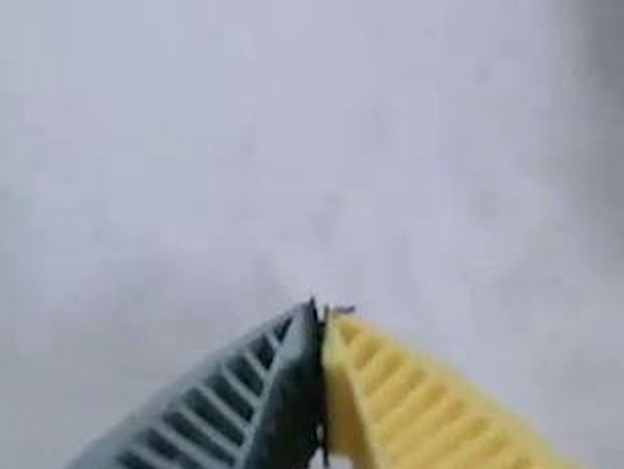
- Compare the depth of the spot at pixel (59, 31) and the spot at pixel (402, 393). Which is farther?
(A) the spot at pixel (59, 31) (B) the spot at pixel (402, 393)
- (A)
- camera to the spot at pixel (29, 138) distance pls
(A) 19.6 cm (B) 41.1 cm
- (A)
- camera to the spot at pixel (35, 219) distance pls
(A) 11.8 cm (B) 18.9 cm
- (B)
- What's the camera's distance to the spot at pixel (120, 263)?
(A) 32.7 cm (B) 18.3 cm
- (B)
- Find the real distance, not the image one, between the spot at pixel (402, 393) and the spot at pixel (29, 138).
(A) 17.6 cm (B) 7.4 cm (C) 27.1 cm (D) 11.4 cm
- (D)
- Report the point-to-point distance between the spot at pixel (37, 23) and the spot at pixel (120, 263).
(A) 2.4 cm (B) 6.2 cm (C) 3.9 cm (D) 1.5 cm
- (B)
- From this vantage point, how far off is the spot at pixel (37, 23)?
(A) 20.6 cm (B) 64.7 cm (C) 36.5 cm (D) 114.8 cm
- (A)
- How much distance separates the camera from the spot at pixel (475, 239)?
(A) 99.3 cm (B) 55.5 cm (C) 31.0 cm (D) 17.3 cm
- (D)
